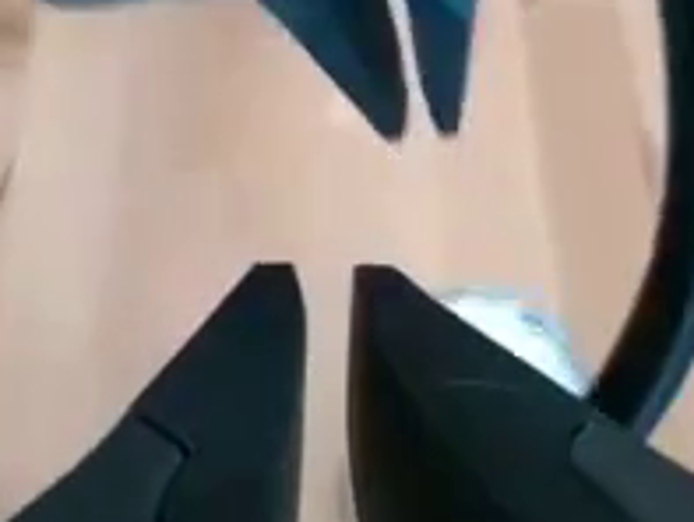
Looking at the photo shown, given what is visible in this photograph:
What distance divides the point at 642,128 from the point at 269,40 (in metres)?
0.177

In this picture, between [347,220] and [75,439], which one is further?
[347,220]

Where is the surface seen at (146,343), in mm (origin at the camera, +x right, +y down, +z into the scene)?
(-82, 33, 462)

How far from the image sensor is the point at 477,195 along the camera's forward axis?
513 mm

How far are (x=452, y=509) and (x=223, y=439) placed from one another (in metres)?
0.017

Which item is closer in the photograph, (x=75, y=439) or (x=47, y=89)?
(x=75, y=439)

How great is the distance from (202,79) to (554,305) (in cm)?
18.7

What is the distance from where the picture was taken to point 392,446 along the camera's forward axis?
92 millimetres

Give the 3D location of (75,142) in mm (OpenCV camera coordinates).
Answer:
(-123, -53, 503)

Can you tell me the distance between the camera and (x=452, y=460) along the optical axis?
0.077 m

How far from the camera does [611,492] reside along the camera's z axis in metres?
0.070

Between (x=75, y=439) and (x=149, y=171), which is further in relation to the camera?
(x=149, y=171)

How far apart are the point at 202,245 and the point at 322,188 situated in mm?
60

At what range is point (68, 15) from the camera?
53.6 centimetres

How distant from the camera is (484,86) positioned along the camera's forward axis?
54.2 cm

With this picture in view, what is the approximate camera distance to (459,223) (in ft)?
1.657

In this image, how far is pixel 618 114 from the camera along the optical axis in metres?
0.542
